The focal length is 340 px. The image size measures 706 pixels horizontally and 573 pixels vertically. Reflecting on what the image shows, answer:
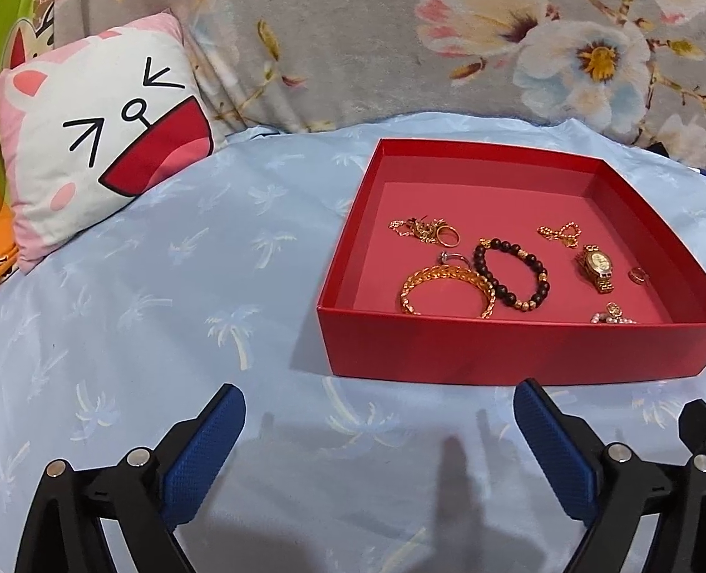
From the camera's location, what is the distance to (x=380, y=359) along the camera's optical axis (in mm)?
157

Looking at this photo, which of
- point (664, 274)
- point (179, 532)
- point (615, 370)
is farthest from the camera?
point (664, 274)

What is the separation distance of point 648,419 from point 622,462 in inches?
4.91

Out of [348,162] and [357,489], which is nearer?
[357,489]

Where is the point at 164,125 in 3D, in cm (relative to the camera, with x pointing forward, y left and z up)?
(38.2, 26.3, 21.9)

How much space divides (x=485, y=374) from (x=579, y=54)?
18.28 inches

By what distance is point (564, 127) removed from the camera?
386mm

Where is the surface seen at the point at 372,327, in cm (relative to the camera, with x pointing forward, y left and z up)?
(14.3, -0.8, -1.7)

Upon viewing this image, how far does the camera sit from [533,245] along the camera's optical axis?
246 millimetres

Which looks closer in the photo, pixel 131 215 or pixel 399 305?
pixel 399 305

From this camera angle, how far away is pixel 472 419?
0.481 ft

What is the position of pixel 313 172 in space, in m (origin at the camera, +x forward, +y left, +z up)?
(0.363, 0.045, 0.126)

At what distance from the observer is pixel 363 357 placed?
15.8cm

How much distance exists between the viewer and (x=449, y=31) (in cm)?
35.0

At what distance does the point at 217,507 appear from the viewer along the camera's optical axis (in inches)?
4.74

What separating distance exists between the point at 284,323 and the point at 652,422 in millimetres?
227

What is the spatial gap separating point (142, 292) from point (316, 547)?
22.9 cm

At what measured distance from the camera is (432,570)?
0.095m

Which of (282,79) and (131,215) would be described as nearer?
(131,215)

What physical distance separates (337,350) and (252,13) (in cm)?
50.1

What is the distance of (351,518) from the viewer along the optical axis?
0.382 feet

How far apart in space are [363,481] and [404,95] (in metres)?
0.489

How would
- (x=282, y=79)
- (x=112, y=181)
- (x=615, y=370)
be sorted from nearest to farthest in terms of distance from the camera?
1. (x=615, y=370)
2. (x=112, y=181)
3. (x=282, y=79)
